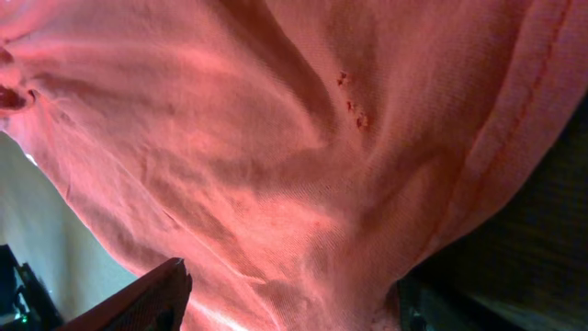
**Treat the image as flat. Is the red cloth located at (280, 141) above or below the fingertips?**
Above

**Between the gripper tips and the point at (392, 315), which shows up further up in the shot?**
The gripper tips

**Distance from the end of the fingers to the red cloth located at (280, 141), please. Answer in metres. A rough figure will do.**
Roughly 0.05 metres

